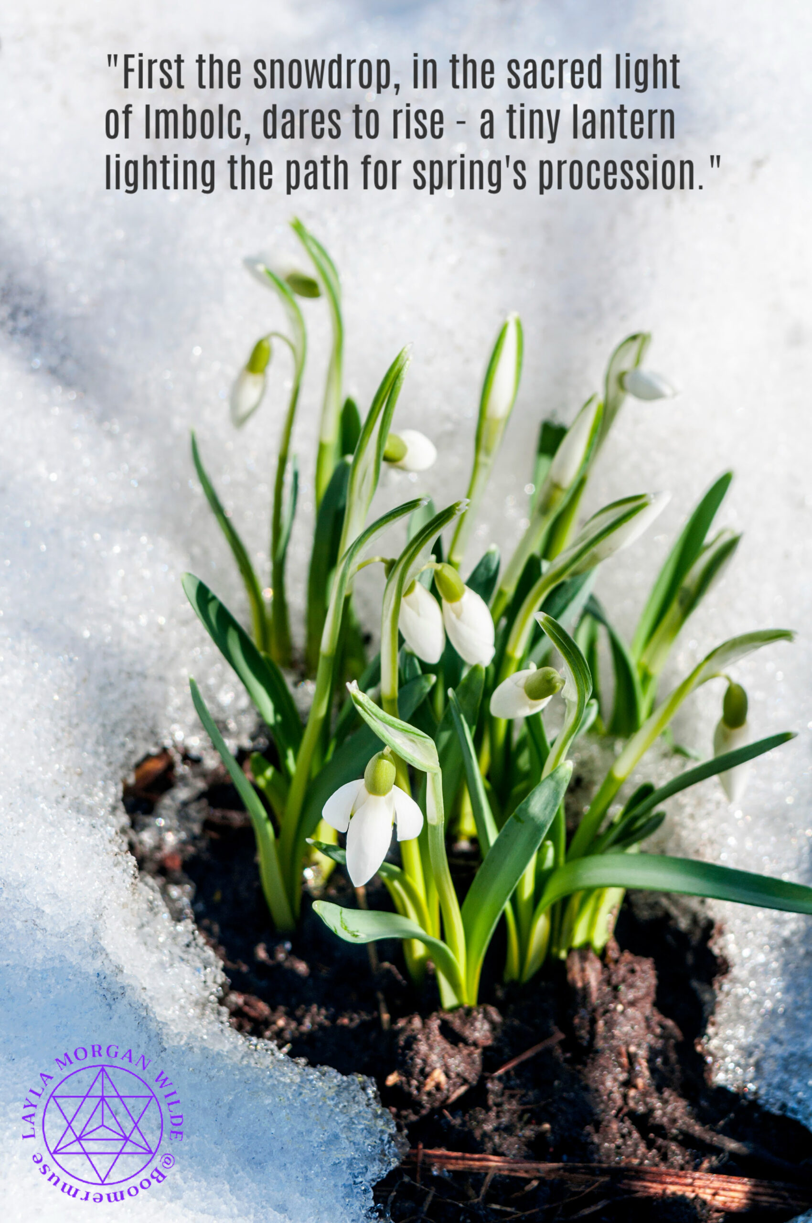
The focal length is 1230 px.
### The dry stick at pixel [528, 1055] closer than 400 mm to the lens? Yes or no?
yes

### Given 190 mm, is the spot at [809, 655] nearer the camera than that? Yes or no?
no

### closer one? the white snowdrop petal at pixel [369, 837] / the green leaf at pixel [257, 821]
It's the white snowdrop petal.

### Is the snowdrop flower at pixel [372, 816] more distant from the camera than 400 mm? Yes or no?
no

